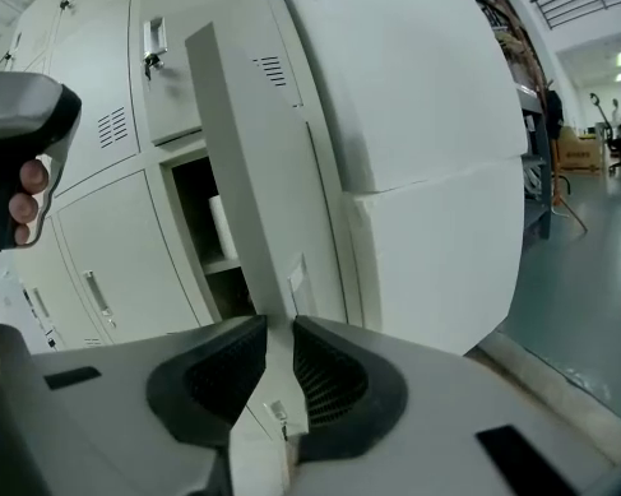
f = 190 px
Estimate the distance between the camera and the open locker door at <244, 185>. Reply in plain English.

The z-distance from the camera to the open locker door at <244, 185> is 9.6 cm.

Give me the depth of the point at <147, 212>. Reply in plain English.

Seen from the camera, the point at <147, 212> lies at a depth of 25.4 cm.

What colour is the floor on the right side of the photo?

Grey-green

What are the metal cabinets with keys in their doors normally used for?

Storing and locking away belongings

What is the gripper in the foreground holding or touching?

The gripper's jaws appear to be at the edge of the open cabinet door.

